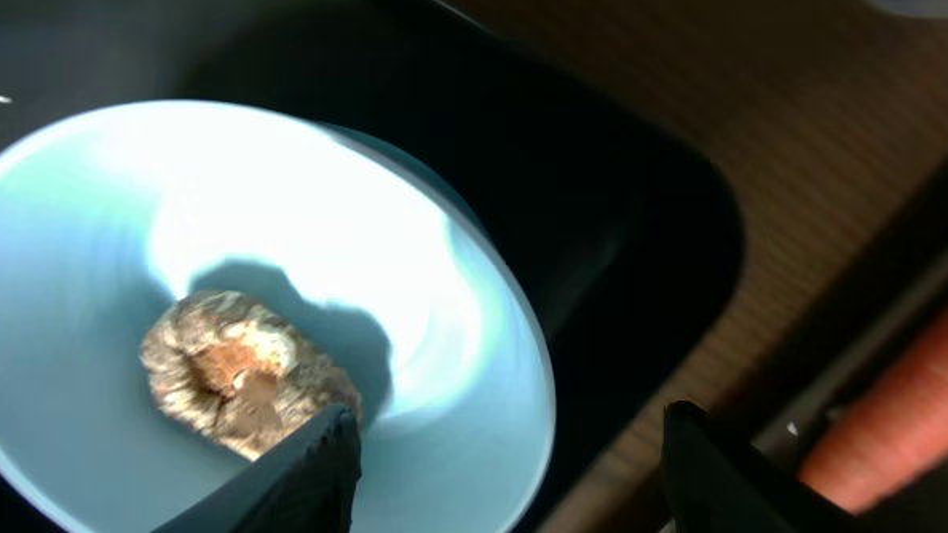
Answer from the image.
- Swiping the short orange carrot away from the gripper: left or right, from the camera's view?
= right
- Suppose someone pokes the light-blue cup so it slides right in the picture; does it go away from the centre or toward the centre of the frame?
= toward the centre
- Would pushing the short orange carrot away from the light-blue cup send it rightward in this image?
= yes
